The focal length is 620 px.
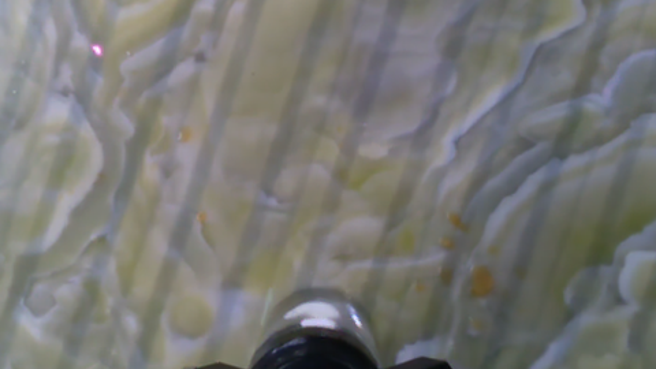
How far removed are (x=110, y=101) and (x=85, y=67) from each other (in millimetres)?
24

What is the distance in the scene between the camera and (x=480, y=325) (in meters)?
0.365

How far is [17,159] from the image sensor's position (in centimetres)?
36.4

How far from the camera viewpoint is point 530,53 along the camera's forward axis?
1.187 feet

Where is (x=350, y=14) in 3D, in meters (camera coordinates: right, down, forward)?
(0.013, -0.099, 0.362)

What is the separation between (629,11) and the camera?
361 millimetres

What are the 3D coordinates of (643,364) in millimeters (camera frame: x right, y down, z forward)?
(187, 107, 365)

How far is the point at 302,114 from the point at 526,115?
0.132 metres

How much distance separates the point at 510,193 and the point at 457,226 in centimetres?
3.7

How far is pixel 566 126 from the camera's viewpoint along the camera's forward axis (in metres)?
0.363

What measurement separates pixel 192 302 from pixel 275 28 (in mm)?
169

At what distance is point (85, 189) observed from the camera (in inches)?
14.33

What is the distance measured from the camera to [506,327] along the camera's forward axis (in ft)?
1.197

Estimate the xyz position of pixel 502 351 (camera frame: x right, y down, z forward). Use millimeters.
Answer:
(103, 99, 365)

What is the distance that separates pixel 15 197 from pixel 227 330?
146 mm

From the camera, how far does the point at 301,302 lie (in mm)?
351

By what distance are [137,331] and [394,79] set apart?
21.2 cm

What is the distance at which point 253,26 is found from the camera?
36.2 centimetres
